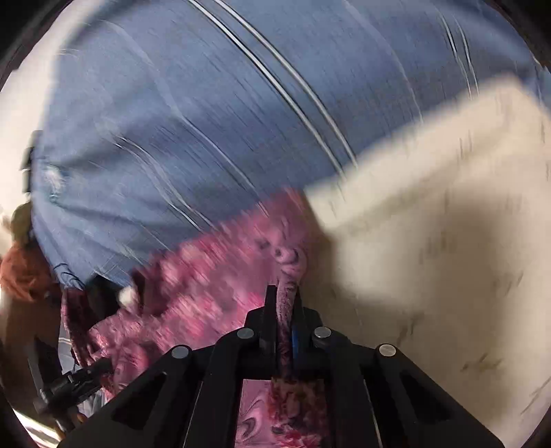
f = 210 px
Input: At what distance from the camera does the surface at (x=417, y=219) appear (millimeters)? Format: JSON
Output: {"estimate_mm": 121}
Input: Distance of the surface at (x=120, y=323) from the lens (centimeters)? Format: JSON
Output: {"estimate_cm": 27.1}
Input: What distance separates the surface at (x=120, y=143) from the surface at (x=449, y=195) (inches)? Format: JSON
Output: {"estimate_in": 11.3}
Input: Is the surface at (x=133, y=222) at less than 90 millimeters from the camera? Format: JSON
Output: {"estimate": false}
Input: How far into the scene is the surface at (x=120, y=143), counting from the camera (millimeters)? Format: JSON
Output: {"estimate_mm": 154}
